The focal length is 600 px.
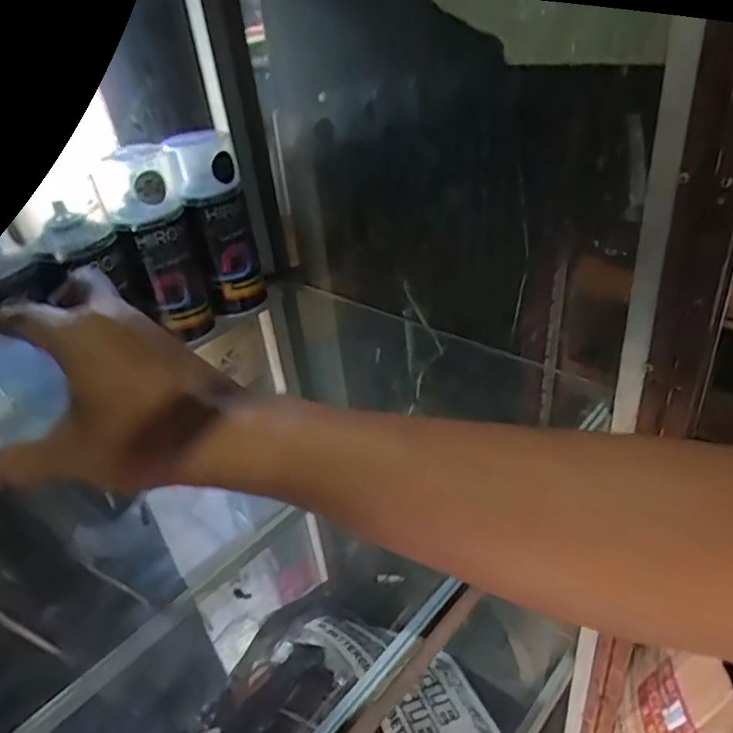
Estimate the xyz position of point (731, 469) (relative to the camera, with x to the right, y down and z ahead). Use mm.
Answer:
(135, 38, 221)

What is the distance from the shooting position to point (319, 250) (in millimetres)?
765

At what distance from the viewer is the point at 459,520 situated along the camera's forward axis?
0.772 ft

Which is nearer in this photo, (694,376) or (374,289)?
(694,376)

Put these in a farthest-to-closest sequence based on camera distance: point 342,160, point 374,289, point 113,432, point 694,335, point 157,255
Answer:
point 374,289
point 342,160
point 157,255
point 694,335
point 113,432

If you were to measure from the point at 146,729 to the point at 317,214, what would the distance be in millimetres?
717

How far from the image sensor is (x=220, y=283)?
59.7 cm

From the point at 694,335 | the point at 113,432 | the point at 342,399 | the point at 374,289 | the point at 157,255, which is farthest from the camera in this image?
the point at 342,399

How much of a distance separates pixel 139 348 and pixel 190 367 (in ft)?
0.076

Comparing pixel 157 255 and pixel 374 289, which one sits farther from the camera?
pixel 374 289

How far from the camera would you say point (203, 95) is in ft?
1.889

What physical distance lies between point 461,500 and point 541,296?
1173mm

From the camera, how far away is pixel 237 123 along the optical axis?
58.5 cm

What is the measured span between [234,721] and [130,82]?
804 mm

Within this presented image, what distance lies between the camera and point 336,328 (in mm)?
805

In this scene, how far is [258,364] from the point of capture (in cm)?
73.5

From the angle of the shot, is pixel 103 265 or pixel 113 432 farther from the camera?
pixel 103 265

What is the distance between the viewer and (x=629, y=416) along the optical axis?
424 mm

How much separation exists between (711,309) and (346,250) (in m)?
0.497

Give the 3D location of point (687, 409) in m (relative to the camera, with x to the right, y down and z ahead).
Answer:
(0.213, 0.028, 0.398)

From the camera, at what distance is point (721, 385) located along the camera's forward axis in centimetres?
131.6

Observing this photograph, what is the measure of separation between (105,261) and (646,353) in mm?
408

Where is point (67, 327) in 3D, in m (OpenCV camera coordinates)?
(-0.129, -0.017, 0.258)
